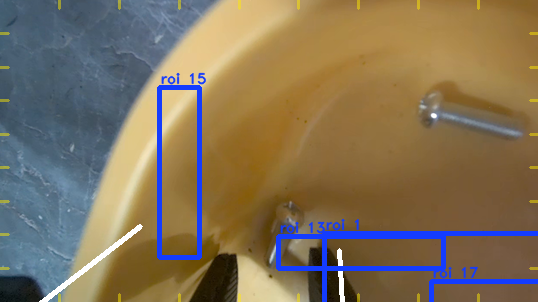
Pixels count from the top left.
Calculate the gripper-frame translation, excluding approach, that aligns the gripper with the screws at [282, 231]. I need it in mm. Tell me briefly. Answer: 2 mm right and 11 mm up.
